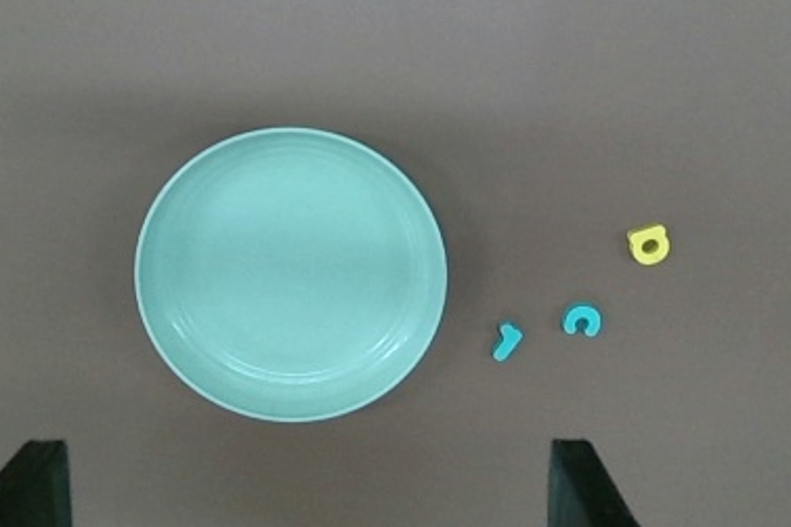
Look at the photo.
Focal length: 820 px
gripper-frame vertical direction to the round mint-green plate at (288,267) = down
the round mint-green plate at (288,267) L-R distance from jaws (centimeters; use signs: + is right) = -4.0
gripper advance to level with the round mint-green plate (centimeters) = 37.2
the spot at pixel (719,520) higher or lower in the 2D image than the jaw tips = lower
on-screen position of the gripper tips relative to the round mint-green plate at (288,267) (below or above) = below
